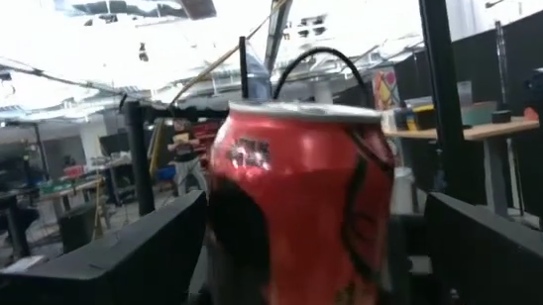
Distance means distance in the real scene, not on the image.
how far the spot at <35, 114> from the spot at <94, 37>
Around 1.35 m.

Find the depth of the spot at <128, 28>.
About 4.48 m from the camera.

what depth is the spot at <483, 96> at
The depth is 2.76 m.

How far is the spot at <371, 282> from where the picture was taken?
Depth: 0.10 m.

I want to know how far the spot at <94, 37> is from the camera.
Estimated at 4.38 m.

